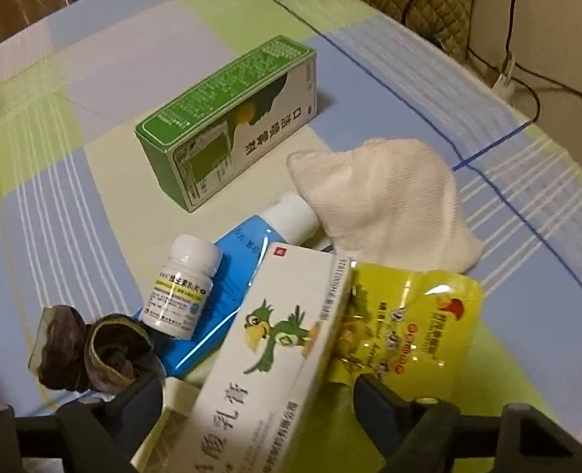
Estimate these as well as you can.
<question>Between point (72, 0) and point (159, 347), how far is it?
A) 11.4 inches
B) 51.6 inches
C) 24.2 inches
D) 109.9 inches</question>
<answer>B)</answer>
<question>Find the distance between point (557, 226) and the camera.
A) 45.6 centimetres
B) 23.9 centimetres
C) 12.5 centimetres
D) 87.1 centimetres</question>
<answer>B)</answer>
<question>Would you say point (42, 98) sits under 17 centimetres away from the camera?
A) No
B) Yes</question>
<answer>A)</answer>
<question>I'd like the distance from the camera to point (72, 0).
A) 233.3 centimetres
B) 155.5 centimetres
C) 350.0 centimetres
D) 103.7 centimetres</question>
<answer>D)</answer>
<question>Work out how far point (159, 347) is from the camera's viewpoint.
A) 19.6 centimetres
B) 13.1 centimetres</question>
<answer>A)</answer>
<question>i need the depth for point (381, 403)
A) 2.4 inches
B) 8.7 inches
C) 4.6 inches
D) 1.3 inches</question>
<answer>C)</answer>
